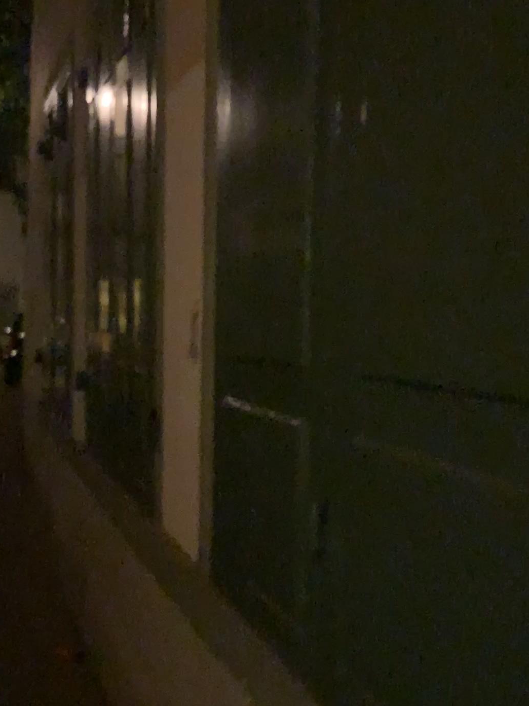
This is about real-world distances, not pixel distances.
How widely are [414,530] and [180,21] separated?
173 cm

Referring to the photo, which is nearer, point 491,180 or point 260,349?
point 491,180

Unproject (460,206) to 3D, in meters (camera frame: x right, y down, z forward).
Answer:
(0.25, -0.18, 1.06)

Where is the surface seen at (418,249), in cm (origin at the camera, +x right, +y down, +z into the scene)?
(21, -14, 115)

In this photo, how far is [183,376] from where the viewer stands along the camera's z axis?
7.57ft

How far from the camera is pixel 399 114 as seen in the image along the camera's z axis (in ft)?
3.94

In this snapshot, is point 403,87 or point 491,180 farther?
point 403,87

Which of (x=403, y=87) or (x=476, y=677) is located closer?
(x=476, y=677)

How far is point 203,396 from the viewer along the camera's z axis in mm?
2180

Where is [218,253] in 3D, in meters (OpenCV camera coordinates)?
(-0.11, -0.24, 2.02)

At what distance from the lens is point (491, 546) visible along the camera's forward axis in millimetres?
1007

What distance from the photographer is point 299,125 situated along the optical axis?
1554 millimetres

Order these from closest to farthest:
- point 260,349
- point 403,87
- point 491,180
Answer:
point 491,180
point 403,87
point 260,349

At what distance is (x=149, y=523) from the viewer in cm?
278

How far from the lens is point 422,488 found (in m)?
1.16

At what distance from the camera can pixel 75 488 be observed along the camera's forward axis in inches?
173

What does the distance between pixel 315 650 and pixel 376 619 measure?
268 mm

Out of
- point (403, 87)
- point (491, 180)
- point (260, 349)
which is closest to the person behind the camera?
point (491, 180)

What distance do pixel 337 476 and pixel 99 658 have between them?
7.65 feet

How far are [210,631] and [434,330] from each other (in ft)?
4.05

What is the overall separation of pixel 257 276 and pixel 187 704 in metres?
1.23

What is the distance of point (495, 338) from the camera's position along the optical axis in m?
1.00

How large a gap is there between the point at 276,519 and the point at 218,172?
0.86 metres
